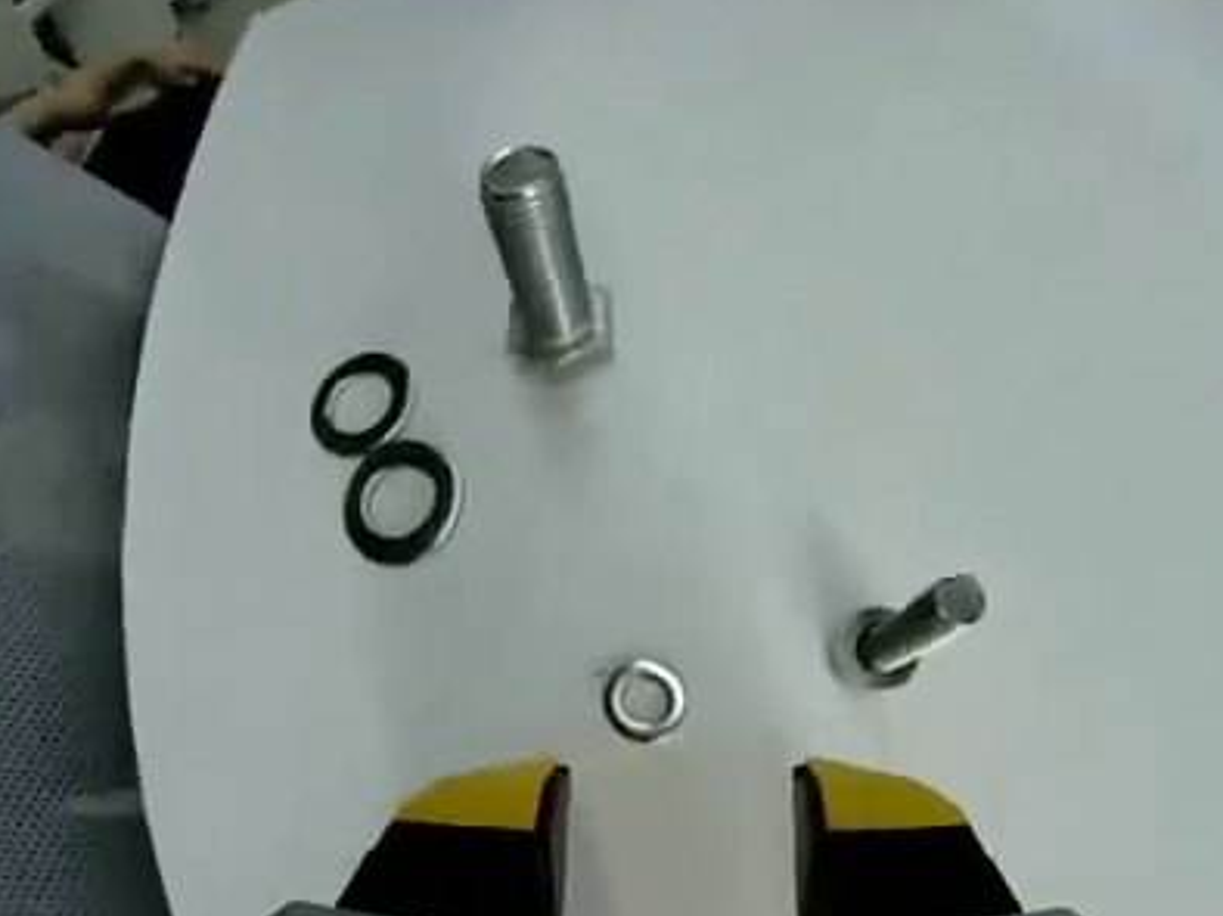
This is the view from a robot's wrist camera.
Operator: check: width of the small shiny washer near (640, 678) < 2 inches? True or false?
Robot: true
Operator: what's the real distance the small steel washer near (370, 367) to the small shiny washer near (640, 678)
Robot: about 4.9 inches
